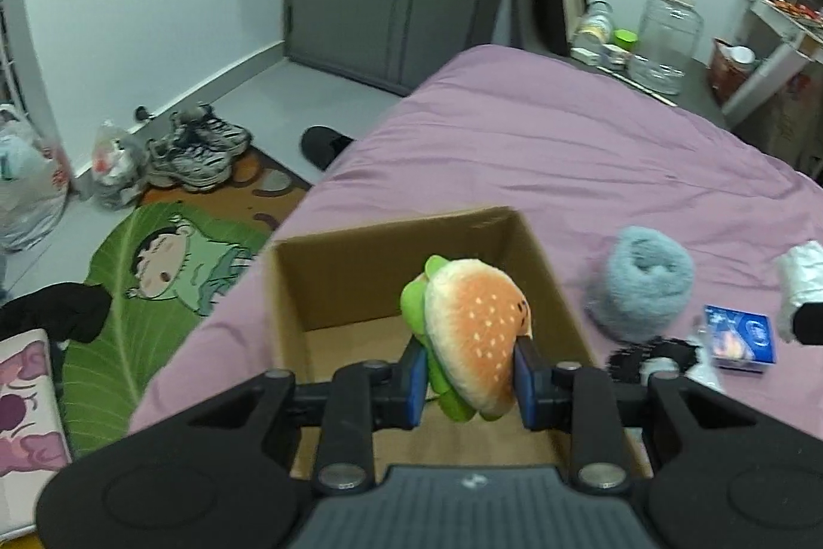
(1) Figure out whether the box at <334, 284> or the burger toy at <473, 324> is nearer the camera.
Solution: the burger toy
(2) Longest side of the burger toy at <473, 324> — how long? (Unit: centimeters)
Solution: 5.3 cm
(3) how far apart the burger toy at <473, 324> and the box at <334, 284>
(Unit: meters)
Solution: 0.160 m
